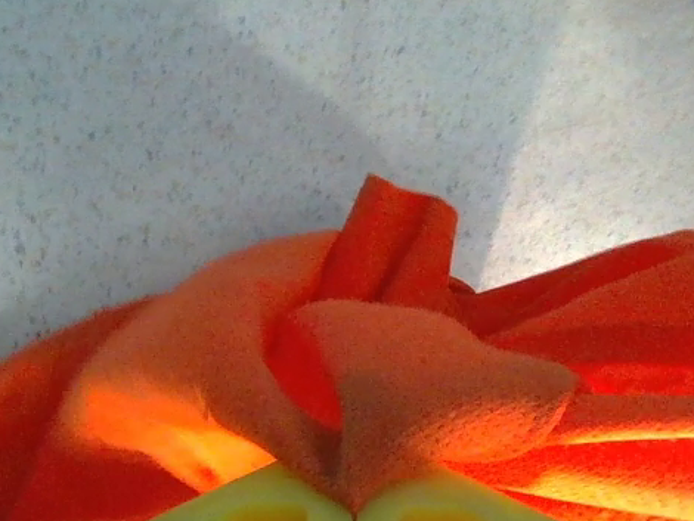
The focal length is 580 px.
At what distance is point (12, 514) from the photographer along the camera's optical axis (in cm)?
21.8

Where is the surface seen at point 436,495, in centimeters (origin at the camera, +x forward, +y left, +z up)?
(7.2, -1.1, -2.9)

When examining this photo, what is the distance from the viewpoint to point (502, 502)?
6.9 centimetres

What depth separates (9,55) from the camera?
0.262 metres

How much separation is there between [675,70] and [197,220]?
18.99 inches

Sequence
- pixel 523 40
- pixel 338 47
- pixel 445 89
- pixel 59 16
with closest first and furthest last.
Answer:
pixel 59 16 → pixel 338 47 → pixel 445 89 → pixel 523 40

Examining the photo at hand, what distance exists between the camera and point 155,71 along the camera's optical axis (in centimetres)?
29.5

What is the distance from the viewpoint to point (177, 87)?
0.300 meters

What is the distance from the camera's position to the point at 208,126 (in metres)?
0.305

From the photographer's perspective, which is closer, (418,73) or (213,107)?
(213,107)

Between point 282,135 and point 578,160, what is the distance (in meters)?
0.250

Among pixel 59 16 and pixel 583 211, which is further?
pixel 583 211

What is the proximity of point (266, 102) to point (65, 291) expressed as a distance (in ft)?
0.481

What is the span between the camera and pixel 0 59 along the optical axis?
0.260 meters

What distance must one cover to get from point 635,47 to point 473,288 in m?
0.302

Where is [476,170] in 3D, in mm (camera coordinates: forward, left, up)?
(394, -88, 62)

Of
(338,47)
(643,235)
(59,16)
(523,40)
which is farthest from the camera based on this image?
(643,235)

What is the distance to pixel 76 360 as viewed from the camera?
0.238 meters

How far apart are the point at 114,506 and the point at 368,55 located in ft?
0.940

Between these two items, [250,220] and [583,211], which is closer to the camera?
[250,220]

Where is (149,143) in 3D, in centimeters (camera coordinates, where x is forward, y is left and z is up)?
(28.8, 9.9, 5.9)

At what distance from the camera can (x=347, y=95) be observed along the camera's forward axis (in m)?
0.351

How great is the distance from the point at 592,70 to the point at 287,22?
0.907 feet
